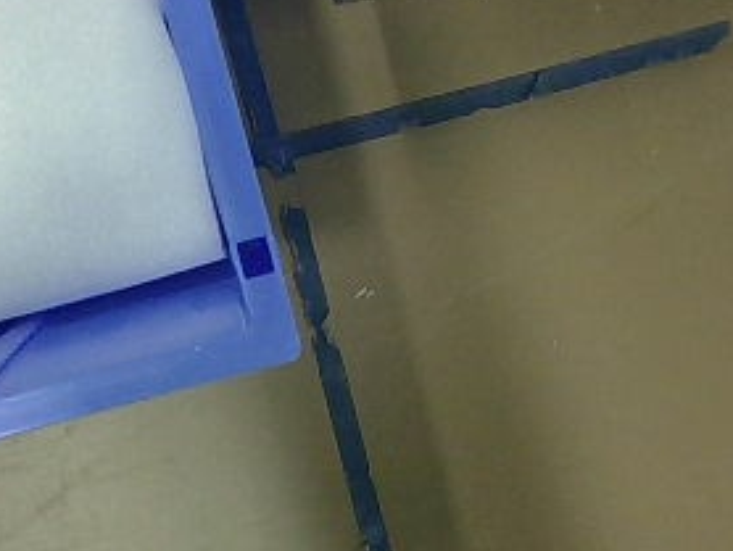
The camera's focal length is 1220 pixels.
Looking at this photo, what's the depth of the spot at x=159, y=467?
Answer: about 46.8 cm
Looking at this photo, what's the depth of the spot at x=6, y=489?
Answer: about 46.2 cm
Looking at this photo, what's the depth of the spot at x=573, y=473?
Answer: about 48.8 cm
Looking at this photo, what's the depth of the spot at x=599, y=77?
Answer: about 47.1 cm
